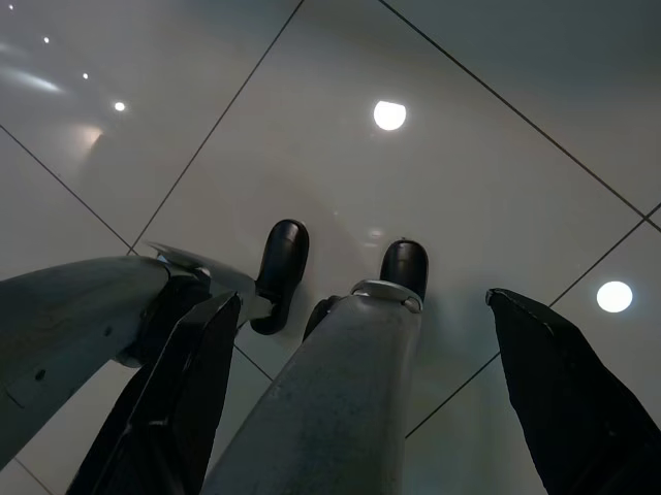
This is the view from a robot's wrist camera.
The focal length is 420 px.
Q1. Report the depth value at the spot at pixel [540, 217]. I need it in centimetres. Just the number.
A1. 55.6

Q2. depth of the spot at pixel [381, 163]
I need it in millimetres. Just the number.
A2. 599

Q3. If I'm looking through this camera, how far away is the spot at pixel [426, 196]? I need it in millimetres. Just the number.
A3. 588

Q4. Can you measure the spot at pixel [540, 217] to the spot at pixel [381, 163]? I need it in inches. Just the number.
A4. 8.8

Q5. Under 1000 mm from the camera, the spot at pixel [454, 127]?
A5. yes

